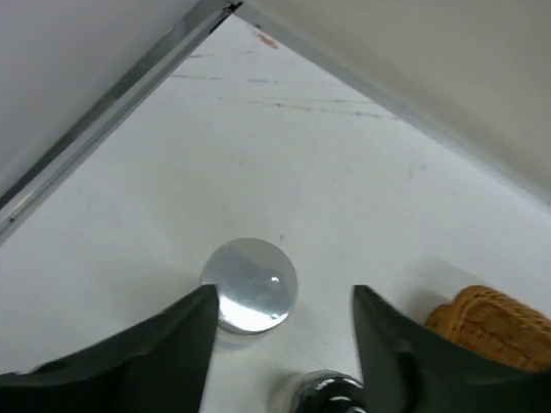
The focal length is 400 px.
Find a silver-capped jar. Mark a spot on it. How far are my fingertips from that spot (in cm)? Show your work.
Where the fingertips would meet: pixel (284, 294), depth: about 14.9 cm
Silver-capped jar: pixel (250, 272), depth: about 23.5 cm
Ahead = object depth - fingertip depth = 23.5 - 14.9 = 8.6 cm
Right of the fingertips: about -2.2 cm
Down from the fingertips: about -0.3 cm
Straight-line distance = sqrt(ahead^2 + right^2 + down^2) = sqrt(8.6^2 + (-2.2)^2 + (-0.3)^2) = 8.9 cm
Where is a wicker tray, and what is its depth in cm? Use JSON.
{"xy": [485, 321], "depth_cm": 40.3}
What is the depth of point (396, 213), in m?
0.45
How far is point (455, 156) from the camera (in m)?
0.50
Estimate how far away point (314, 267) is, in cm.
40.7
